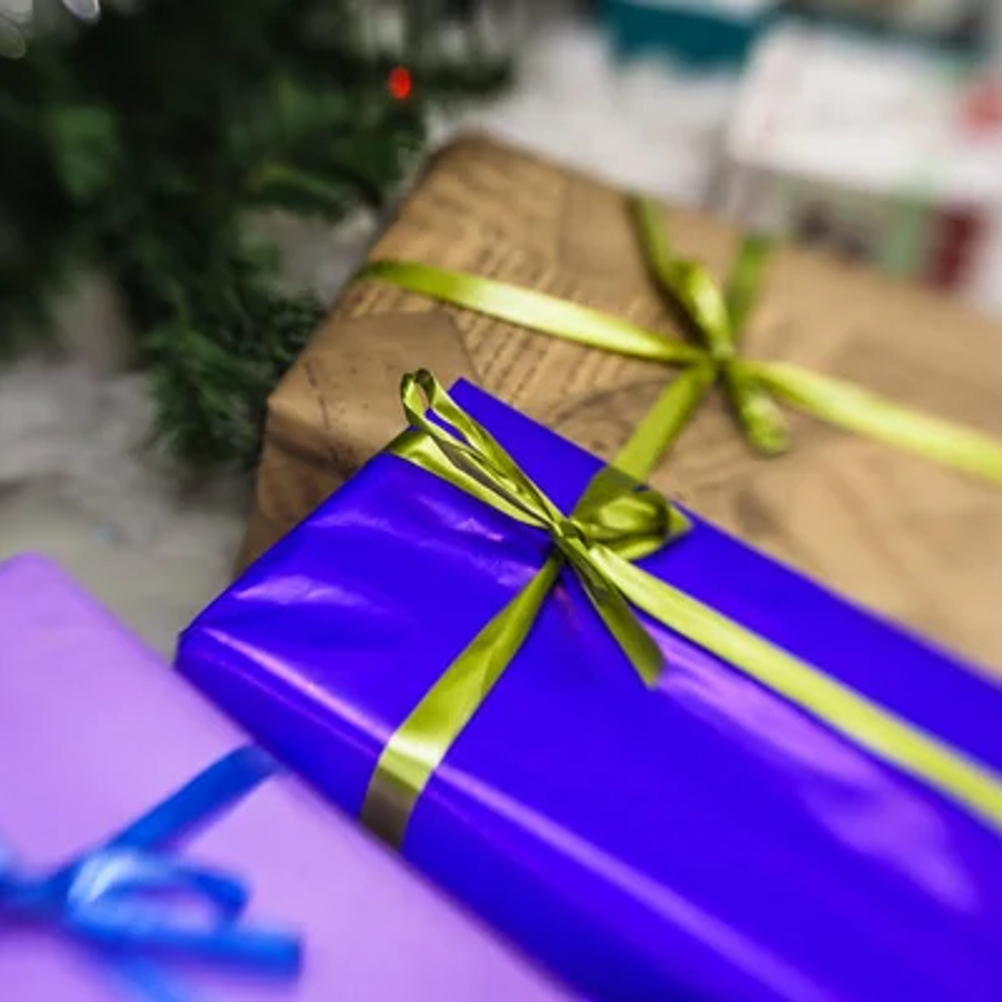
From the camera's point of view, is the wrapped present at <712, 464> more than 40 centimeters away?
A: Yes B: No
A

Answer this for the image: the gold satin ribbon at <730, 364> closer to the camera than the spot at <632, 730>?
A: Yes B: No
B

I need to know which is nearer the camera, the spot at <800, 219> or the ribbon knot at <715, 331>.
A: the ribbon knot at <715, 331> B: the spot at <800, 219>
A

